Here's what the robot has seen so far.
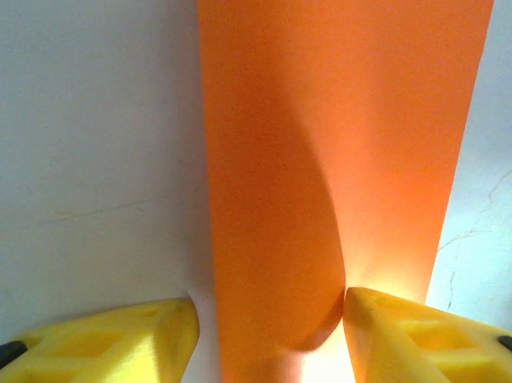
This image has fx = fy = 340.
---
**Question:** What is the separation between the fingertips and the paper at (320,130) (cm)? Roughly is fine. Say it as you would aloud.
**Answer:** Five centimetres.

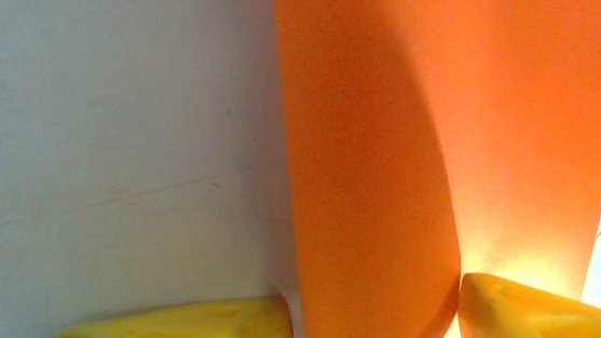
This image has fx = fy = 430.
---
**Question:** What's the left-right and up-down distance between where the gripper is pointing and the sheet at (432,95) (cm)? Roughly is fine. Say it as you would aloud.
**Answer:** One centimetre right, five centimetres up.

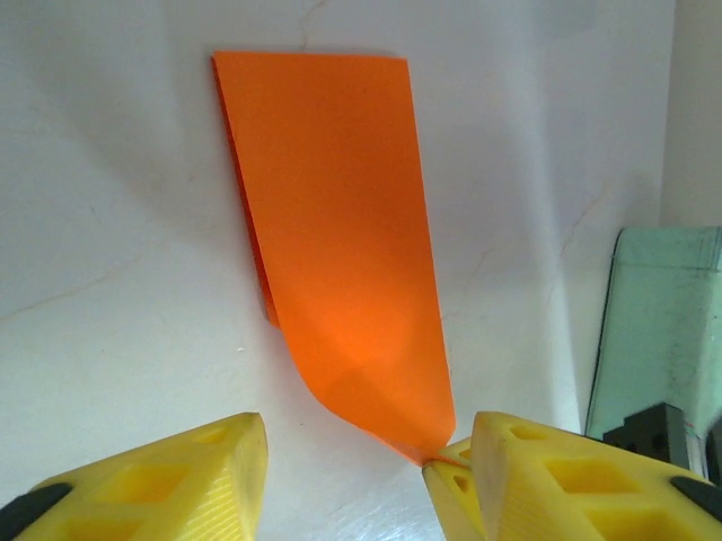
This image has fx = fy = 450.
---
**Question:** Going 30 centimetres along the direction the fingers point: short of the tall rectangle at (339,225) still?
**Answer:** No.

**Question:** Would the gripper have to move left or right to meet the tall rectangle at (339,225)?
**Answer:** Left.

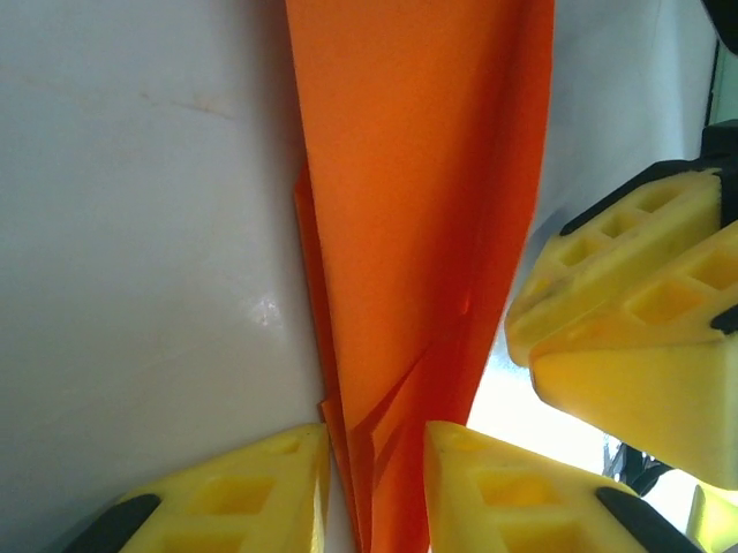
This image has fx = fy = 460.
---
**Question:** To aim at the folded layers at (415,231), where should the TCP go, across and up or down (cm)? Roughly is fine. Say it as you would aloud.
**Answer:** One centimetre right, four centimetres up.

